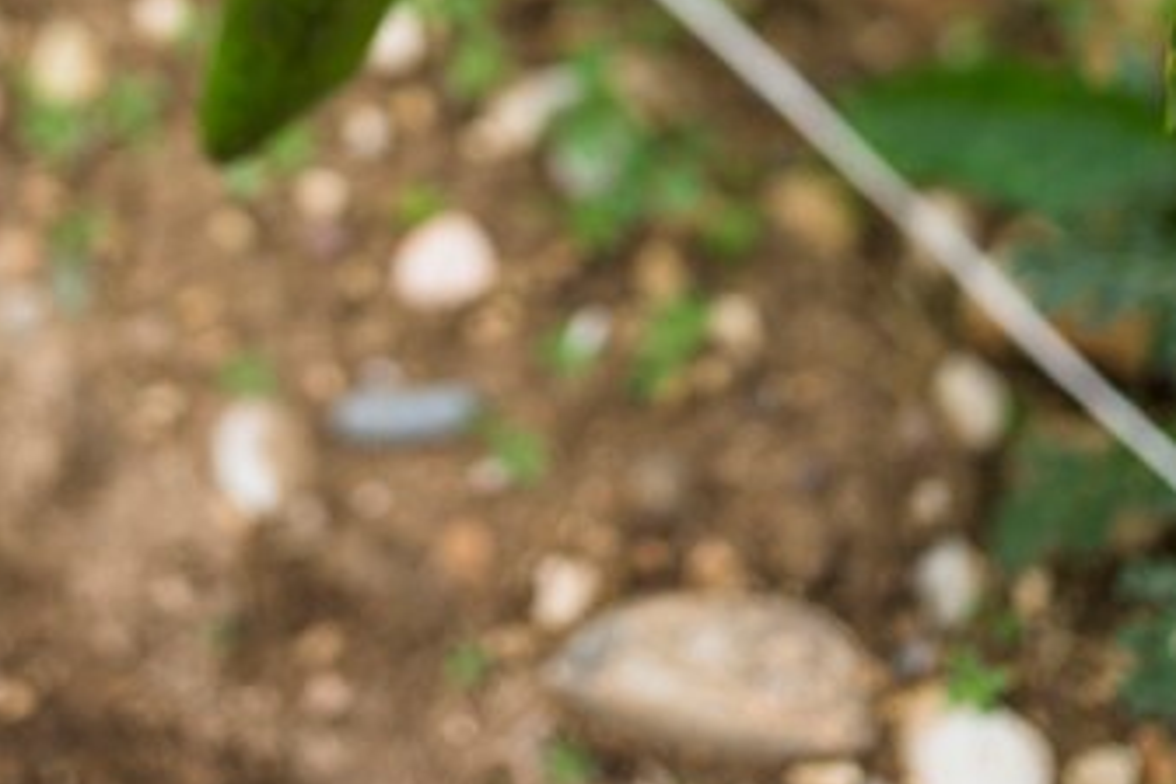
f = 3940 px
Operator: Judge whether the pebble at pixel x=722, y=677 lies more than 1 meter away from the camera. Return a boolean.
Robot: False
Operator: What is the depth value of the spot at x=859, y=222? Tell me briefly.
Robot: 0.869 meters from the camera.
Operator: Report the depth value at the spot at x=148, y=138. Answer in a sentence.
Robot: The depth is 0.884 meters.
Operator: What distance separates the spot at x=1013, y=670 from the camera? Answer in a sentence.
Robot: It's 0.772 meters away.
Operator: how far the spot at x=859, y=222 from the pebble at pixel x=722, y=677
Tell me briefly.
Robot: Roughly 0.131 meters.
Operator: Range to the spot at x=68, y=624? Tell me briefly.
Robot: About 0.798 meters from the camera.
